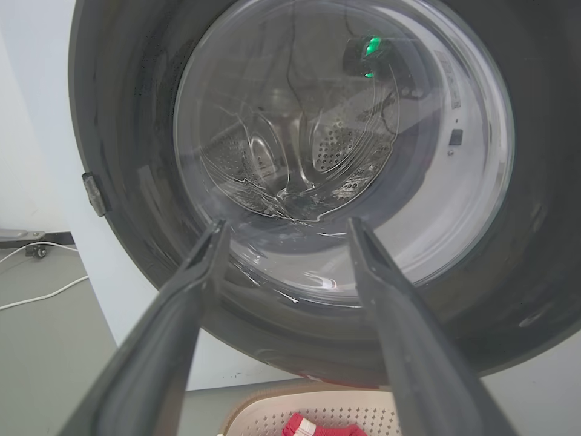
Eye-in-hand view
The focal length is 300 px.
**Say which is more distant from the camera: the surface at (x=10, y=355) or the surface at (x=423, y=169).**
surface at (x=10, y=355)

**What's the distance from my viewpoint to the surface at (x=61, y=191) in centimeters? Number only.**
34.5

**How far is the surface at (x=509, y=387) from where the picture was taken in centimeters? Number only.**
58.5

